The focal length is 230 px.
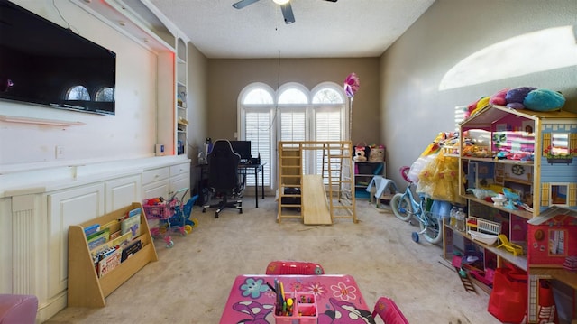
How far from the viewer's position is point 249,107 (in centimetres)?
521

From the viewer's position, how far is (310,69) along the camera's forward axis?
515 cm

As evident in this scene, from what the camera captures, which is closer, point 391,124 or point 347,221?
point 347,221

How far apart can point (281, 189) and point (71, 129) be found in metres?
2.59

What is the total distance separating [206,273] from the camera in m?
2.10

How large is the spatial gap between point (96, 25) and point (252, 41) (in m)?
2.40

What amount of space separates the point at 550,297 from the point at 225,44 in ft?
16.9

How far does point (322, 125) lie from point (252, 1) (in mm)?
3025

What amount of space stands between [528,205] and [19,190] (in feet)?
11.2

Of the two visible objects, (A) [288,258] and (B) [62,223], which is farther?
(A) [288,258]

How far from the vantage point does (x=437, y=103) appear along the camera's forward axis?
10.0ft

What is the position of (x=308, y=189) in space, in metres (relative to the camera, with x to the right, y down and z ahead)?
(0.34, 0.46, 3.93)

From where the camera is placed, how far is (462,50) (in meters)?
2.57

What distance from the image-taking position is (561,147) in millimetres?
1354

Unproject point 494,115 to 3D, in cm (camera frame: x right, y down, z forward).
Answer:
(171, -39, 193)

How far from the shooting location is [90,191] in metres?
1.89

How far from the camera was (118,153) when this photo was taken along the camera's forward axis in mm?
2834

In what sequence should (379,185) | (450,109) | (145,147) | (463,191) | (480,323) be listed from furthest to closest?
(379,185) > (145,147) > (450,109) > (463,191) > (480,323)

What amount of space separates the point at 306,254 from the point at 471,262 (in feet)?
4.94

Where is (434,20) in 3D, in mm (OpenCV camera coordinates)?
(1948, -1893, 3096)

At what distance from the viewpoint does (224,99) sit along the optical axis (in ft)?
17.0

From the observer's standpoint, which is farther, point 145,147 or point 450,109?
point 145,147

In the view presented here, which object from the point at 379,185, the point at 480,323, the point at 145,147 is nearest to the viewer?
the point at 480,323
